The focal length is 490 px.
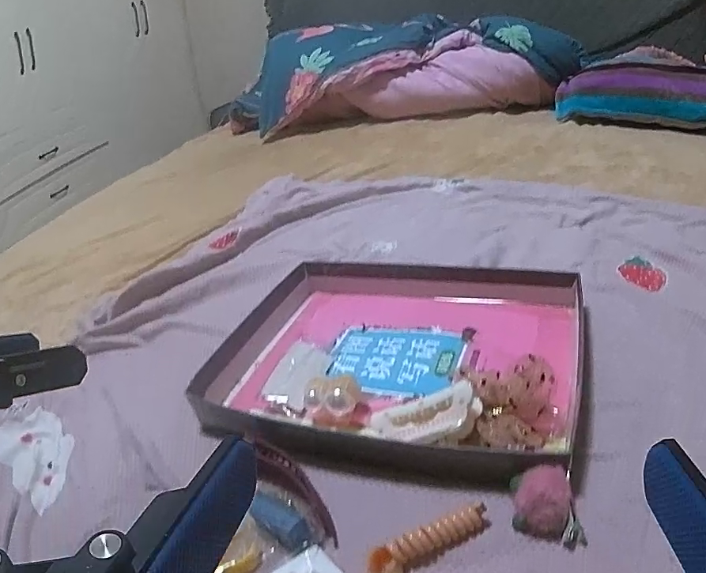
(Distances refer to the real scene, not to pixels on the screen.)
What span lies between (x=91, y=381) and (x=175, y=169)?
1.049 m

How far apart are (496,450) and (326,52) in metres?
1.355

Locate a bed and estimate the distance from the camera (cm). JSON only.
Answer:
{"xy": [83, 232], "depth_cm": 104.7}

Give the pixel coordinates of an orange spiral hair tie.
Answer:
(430,538)

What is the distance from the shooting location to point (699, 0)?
133.8cm

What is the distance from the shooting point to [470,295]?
48.1cm

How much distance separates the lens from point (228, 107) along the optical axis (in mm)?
2543

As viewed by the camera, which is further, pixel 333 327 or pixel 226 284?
pixel 226 284

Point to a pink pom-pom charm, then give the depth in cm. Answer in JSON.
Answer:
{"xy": [541, 489], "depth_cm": 24.4}

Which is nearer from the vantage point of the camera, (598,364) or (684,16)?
(598,364)

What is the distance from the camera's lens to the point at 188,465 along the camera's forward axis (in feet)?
1.171

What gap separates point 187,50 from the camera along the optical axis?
8.796ft

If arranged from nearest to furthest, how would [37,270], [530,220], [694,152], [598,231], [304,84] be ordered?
[598,231], [530,220], [694,152], [37,270], [304,84]

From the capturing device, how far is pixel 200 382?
402 mm

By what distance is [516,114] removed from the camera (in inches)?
49.45

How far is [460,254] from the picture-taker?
55.9cm

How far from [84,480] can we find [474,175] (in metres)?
0.749

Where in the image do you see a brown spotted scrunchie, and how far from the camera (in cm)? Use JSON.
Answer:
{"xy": [518, 399], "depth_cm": 30.7}

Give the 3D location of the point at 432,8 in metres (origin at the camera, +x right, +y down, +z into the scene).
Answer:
(0.298, -1.243, 1.889)

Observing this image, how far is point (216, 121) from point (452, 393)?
100.32 inches

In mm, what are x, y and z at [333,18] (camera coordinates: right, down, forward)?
(-149, -1281, 2088)
